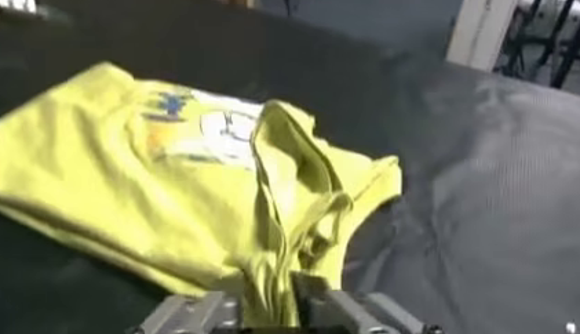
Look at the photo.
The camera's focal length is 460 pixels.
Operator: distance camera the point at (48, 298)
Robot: around 10.8in
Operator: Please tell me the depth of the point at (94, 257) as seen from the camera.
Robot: around 11.9in
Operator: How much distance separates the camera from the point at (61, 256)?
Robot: around 11.9in
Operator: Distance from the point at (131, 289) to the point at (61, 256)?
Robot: around 2.4in
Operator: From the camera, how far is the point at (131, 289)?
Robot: around 11.3in
